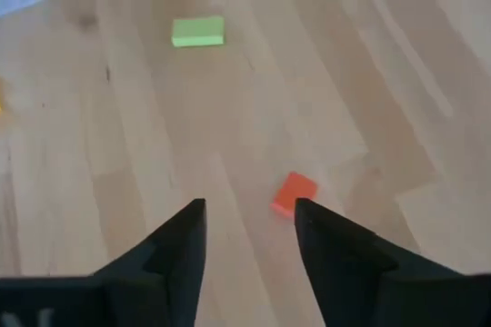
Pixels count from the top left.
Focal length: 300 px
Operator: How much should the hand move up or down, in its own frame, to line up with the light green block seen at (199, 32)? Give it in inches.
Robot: 3.1 inches up
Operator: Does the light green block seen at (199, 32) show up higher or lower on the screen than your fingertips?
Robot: higher
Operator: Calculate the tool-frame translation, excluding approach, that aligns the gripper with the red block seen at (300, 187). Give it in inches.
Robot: 2.4 inches to the right, then 2.5 inches down
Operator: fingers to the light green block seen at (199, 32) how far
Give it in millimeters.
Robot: about 291 millimeters
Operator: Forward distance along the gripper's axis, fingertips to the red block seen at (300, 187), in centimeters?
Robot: about 15.8 centimeters
